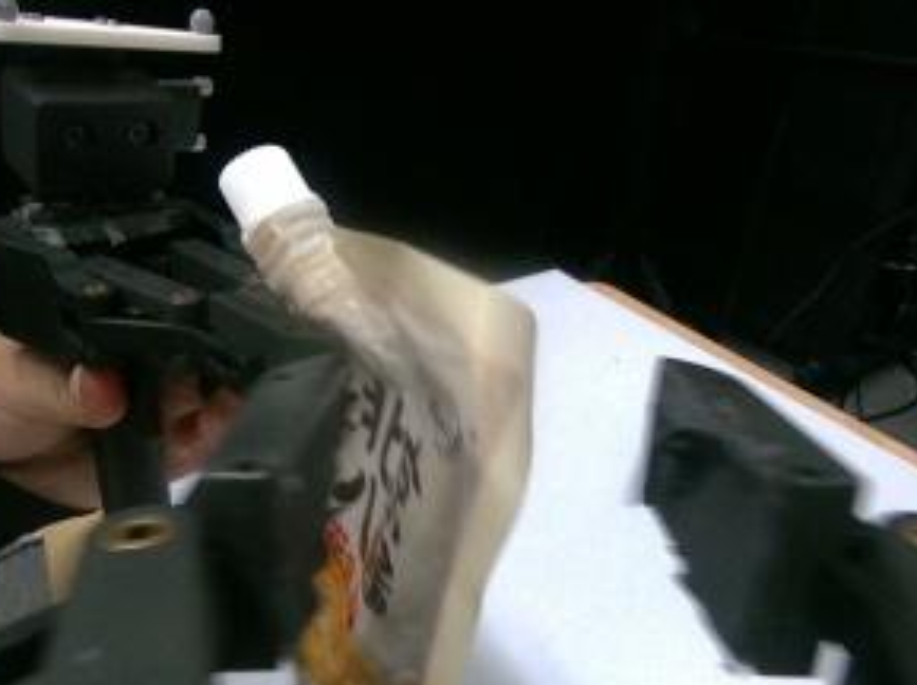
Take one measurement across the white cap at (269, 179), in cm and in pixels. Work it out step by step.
Real size ≈ 1.6 cm
Endpoints: (230, 201), (294, 167)
Apparent size = sqrt((294 - 230)^2 + (201 - 167)^2) = 72 px
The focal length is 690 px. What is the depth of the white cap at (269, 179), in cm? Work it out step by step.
Depth = focal length * real size / apparent size = 690 * 1.6 / 72 = 15.3 cm
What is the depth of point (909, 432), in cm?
160.7
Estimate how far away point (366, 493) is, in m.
0.150
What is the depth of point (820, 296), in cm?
155.5
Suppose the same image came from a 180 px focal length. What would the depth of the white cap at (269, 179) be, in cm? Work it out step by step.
Depth = focal length * real size / apparent size = 180 * 1.6 / 72 = 4.0 cm
